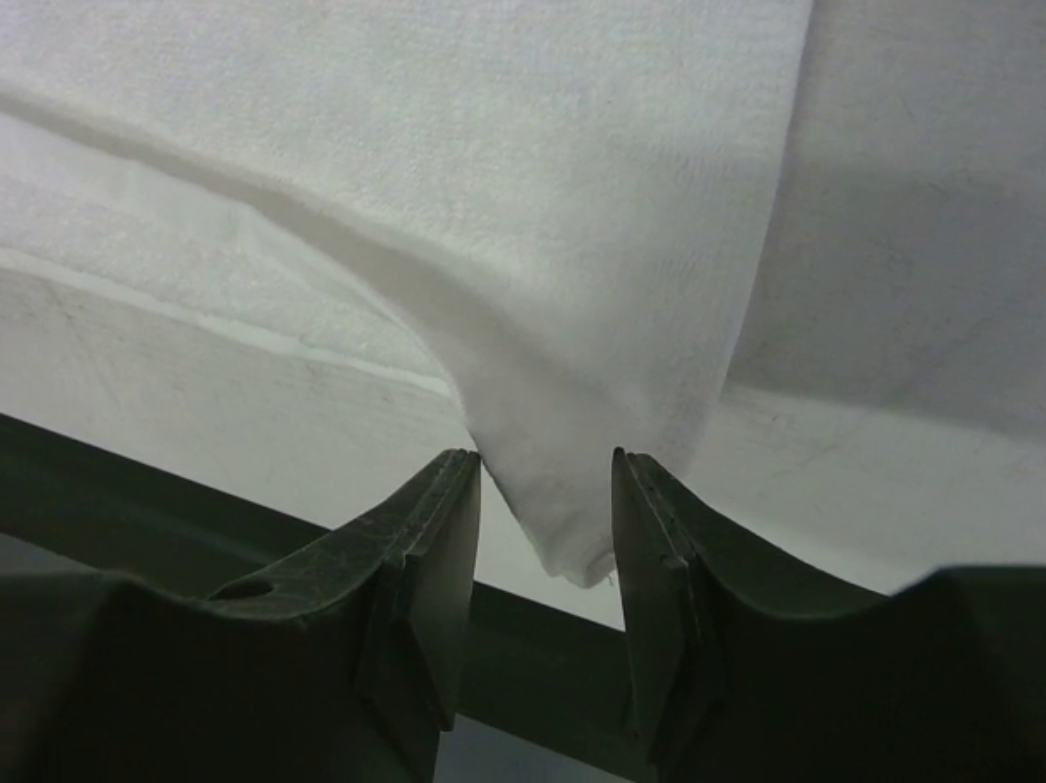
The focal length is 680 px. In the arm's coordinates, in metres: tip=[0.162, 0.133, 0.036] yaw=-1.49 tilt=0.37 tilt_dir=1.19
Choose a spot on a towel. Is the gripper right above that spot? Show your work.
Towel: pixel (483, 177)
Where the gripper would land: (563, 390)
Gap right in the image ≈ -0.021 m
Gap up in the image ≈ 0.049 m
Image right, in the arm's axes = (cos(yaw), sin(yaw)) = (cos(-1.49), sin(-1.49)) = (0.081, -0.997)
Image up, in the arm's axes = (-sin(yaw), cos(yaw)) = (0.997, 0.081)
Move = gap right * image right + gap up * image up = -0.021 * (0.081, -0.997) + 0.049 * (0.997, 0.081) = (0.047, 0.025) m
Goal = tip + move = (0.162, 0.133) + (0.047, 0.025) = (0.209, 0.158) m
Distance to move = sqrt(0.047^2 + 0.025^2) = 0.053 m
Lined up (within 0.02 m)? 0.053 >= 0.02, so no
